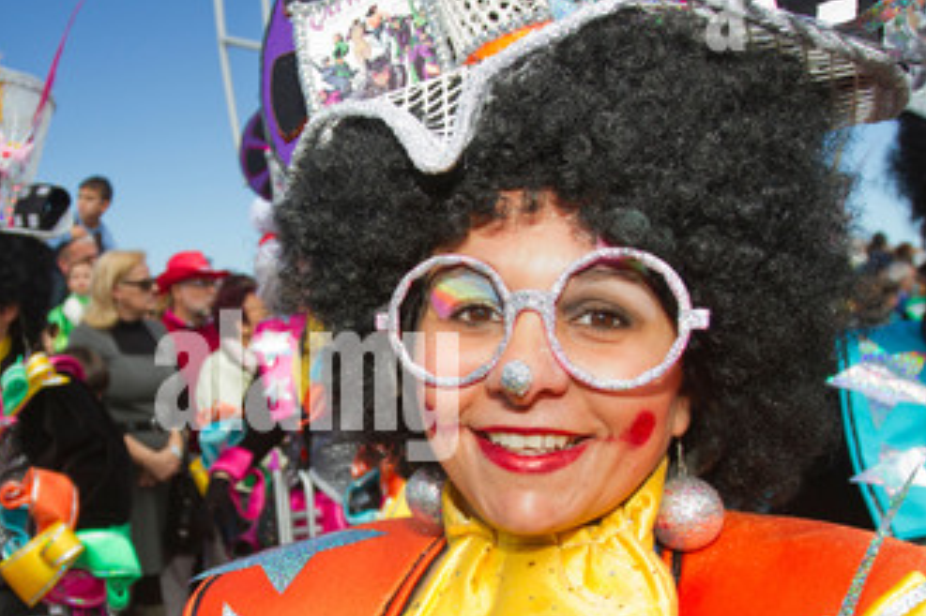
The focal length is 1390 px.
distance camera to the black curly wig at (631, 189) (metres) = 0.696
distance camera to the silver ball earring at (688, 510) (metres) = 0.701
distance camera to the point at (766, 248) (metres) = 0.726
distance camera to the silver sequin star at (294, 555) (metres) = 0.809
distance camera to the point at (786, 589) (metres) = 0.659
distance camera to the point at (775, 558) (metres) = 0.677
